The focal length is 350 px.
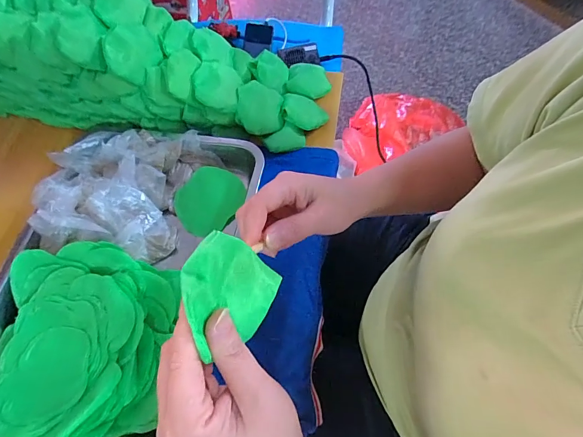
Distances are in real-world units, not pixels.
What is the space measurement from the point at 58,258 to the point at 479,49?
208.3 cm

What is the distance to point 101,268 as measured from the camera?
38.7cm

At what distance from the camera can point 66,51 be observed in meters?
0.422

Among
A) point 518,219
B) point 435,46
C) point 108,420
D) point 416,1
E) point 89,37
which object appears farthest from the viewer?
point 416,1

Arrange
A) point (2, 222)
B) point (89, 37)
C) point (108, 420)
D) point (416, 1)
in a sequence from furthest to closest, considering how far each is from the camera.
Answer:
point (416, 1) → point (2, 222) → point (89, 37) → point (108, 420)

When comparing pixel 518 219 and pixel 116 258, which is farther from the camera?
pixel 116 258

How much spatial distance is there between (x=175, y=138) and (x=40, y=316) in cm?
25.8

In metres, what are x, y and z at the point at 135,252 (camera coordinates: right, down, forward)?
(-0.180, 0.039, 0.405)

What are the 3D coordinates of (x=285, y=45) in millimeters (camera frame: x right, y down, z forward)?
(-14, -383, 778)

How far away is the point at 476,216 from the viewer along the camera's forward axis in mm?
267

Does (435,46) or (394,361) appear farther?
(435,46)

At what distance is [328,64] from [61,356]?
66.0cm

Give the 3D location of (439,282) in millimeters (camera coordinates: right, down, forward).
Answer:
(118, 50, 278)

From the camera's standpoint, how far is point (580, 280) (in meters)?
0.208

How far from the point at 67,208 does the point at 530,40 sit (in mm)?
2557

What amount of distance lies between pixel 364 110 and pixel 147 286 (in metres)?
0.896

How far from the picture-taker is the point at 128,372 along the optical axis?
34.7 centimetres

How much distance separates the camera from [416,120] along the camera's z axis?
1.151m

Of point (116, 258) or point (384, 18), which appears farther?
point (384, 18)

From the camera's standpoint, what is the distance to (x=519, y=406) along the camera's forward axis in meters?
0.204

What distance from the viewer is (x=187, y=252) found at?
450 mm

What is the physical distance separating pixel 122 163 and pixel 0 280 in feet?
0.609

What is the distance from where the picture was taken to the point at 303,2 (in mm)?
1852
